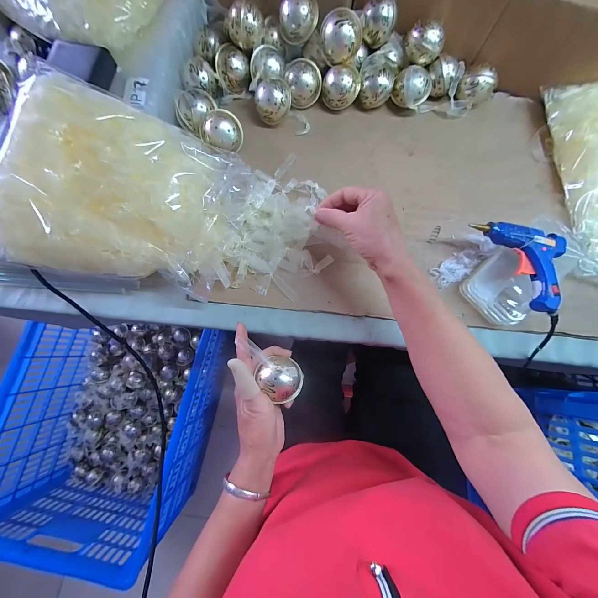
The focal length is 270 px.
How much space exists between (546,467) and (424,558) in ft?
0.427

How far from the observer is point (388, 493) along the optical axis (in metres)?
0.285

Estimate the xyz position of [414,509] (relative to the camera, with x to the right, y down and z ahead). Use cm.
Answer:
(10.7, 19.4, 25.2)

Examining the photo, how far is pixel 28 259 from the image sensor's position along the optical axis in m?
0.294

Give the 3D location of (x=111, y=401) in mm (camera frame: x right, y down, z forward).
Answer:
(-651, 355, 948)

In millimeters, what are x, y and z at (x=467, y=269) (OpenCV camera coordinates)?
(250, -44, 405)

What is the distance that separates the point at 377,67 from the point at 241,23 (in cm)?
20.6

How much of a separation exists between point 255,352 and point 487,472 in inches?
10.50

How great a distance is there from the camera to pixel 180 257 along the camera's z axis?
0.320 meters

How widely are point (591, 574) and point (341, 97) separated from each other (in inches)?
22.08

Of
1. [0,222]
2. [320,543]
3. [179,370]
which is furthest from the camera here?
[179,370]

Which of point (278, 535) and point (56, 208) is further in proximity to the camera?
point (56, 208)

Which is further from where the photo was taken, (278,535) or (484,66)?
(484,66)

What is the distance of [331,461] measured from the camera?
374mm

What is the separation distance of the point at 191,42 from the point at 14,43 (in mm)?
266

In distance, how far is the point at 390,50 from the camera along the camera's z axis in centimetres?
42.8

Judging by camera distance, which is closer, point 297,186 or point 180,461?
point 297,186

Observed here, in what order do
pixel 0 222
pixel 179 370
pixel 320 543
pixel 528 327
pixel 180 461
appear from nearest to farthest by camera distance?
pixel 320 543
pixel 0 222
pixel 528 327
pixel 180 461
pixel 179 370

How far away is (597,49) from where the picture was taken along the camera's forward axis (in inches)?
15.28

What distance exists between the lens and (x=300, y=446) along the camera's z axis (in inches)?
16.48

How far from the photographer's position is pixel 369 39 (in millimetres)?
419

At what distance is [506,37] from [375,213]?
0.393 m

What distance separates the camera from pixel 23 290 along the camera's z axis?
392 millimetres
